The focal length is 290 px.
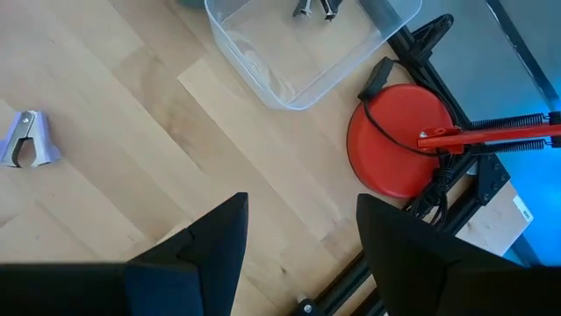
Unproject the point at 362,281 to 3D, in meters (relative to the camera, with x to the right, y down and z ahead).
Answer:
(0.102, 0.154, 0.355)

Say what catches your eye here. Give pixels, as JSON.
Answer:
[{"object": "clear plastic bin", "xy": [298, 53]}, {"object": "dark metal stapler remover", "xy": [329, 8]}]

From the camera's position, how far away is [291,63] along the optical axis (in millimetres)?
343

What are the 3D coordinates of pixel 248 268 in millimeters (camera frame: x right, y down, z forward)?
(-38, 131, 340)

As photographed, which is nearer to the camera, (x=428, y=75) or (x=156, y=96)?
(x=156, y=96)

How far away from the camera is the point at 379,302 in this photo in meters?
0.363

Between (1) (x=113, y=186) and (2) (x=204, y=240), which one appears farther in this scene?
(1) (x=113, y=186)

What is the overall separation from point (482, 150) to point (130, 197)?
369mm

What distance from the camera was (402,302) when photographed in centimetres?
7.6

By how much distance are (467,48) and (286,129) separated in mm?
1483

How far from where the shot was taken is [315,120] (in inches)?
13.96

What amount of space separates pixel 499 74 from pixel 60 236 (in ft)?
6.092

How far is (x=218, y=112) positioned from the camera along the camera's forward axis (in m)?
0.326

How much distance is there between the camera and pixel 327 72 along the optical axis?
0.355 m

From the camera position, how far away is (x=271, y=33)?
0.336 meters

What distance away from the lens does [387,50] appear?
37.1 centimetres

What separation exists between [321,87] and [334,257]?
217 mm

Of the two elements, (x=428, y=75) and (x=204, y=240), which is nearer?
(x=204, y=240)
